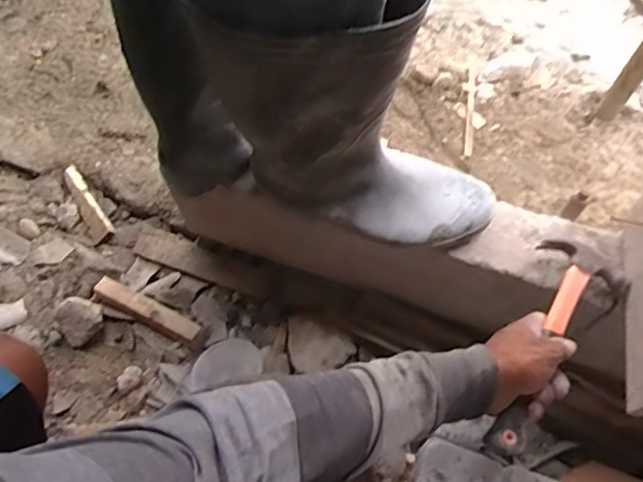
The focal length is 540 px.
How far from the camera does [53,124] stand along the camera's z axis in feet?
3.36

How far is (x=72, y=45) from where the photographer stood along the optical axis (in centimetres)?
116.5

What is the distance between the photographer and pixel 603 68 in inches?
45.67

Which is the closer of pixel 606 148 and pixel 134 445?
pixel 134 445

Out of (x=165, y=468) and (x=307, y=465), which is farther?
(x=307, y=465)

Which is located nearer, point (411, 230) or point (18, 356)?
point (18, 356)

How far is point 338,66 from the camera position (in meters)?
0.38

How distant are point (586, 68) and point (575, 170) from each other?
0.923 ft

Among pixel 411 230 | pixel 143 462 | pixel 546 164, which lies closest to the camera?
pixel 143 462

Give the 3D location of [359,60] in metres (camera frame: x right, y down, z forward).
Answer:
(0.026, -0.127, 0.380)

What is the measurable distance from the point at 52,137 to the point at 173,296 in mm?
415

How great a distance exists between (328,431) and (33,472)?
20.5cm

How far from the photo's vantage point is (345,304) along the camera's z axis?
0.82 m

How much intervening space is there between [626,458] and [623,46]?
0.88 metres

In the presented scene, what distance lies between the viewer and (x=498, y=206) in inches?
27.34

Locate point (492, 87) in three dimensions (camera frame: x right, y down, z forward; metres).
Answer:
(0.350, -0.316, 1.119)

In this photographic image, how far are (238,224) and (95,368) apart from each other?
316 millimetres

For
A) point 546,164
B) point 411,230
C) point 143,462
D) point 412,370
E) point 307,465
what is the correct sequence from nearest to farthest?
point 143,462
point 307,465
point 412,370
point 411,230
point 546,164

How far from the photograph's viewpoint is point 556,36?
1.20 meters

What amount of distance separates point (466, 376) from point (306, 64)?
0.29 meters

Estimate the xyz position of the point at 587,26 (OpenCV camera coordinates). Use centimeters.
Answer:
(59.0, -47.8, 122.1)

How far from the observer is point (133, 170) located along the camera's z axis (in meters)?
0.97

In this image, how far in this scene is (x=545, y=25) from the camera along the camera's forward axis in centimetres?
122.2
